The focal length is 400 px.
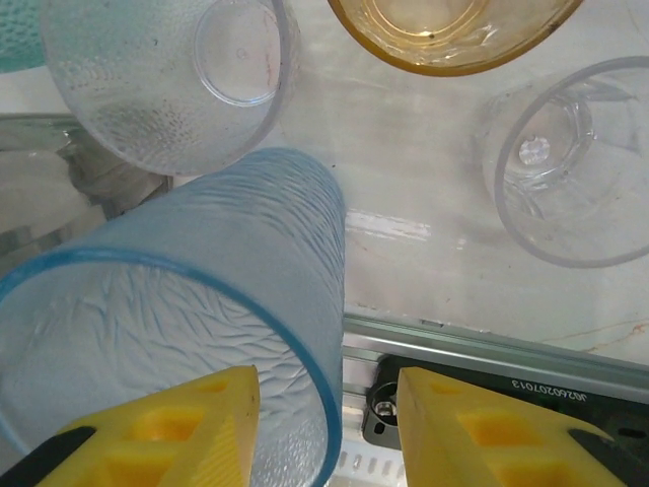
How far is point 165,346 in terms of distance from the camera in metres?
0.12

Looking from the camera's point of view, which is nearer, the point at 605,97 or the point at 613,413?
the point at 605,97

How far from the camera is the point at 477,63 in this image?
0.10m

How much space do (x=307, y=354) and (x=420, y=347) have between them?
0.18 metres

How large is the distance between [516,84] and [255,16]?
0.390 ft

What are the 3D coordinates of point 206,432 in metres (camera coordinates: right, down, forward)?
(-0.019, 0.030, 0.063)

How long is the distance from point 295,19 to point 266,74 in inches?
1.06

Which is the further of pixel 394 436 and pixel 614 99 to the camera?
pixel 394 436

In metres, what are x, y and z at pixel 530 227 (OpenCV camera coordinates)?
(0.105, -0.008, 0.199)

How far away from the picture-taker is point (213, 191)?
0.382 feet

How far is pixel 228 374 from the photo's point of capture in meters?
0.08

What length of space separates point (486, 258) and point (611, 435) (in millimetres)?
148

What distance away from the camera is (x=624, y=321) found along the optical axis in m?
0.21

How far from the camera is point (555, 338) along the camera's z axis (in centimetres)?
22.4

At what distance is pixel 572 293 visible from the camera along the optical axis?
212 millimetres

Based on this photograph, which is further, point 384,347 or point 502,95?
point 384,347

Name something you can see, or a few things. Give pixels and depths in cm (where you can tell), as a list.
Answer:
- rippled blue translucent plastic tumbler [194,294]
- dimpled clear tumbler [162,81]
- smooth clear tumbler [568,163]
- amber tumbler [456,31]: 16.6 cm

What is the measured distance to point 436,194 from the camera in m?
0.20
